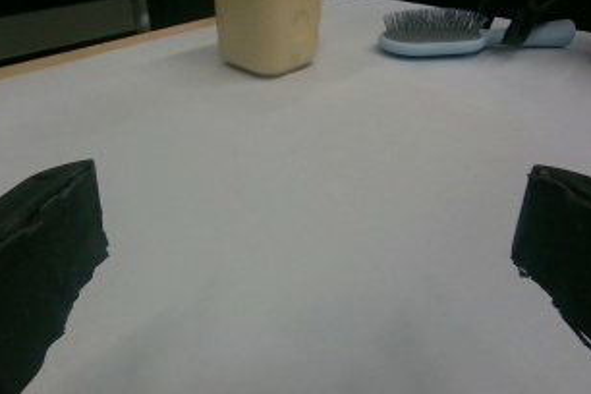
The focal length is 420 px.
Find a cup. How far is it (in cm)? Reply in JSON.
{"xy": [269, 4], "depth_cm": 36.8}
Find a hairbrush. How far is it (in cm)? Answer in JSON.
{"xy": [439, 35], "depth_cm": 45.4}
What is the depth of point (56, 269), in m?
0.077
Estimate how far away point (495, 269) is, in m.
0.203
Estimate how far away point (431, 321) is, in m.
0.178
